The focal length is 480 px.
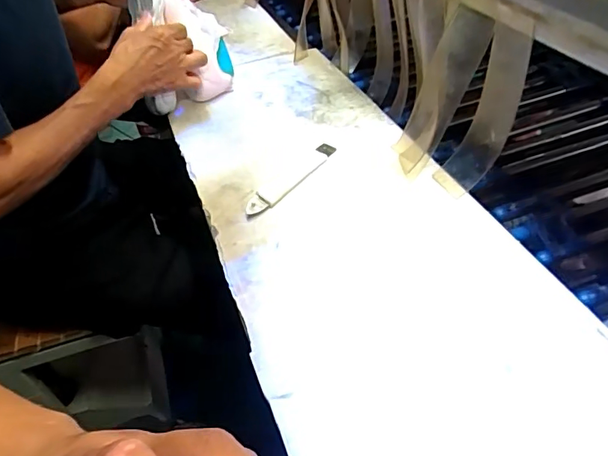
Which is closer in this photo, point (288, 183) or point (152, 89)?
point (288, 183)

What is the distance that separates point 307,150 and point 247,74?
0.911 feet

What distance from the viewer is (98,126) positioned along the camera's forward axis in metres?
0.617

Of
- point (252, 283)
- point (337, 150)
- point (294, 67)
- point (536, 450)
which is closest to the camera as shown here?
point (536, 450)

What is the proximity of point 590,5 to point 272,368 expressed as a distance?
0.378 meters

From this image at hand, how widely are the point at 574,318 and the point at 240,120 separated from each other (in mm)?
505

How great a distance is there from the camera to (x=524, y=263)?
0.474 meters

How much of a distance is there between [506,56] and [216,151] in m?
0.376

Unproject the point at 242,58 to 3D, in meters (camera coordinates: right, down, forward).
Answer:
(-0.117, -0.317, 0.888)

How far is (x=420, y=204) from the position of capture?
56.2 centimetres

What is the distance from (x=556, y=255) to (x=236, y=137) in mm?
438

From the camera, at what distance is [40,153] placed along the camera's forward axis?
54.1 cm

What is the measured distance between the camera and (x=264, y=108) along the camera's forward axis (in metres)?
0.756

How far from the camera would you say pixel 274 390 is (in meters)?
0.398

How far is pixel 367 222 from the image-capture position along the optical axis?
1.785ft

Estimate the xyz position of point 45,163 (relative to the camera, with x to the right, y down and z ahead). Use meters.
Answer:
(-0.305, -0.075, 0.547)

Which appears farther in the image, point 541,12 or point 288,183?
point 288,183

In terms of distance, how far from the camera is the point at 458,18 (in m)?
0.495

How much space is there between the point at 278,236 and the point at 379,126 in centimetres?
25.7

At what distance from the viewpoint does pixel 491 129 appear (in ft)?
1.724

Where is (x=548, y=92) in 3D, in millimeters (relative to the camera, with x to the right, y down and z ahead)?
(395, -220, 796)

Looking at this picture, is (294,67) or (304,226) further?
(294,67)

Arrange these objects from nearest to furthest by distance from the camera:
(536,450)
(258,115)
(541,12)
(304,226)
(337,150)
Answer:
(536,450) → (541,12) → (304,226) → (337,150) → (258,115)
